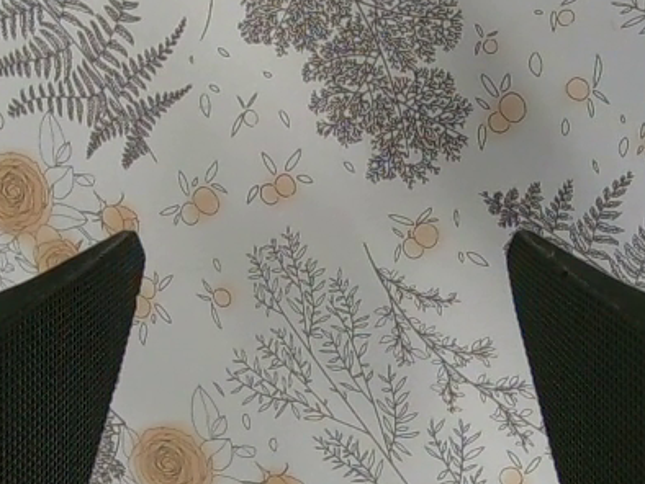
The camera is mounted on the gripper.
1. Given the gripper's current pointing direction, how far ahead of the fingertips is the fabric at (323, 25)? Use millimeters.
125
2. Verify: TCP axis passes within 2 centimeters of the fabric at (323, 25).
no
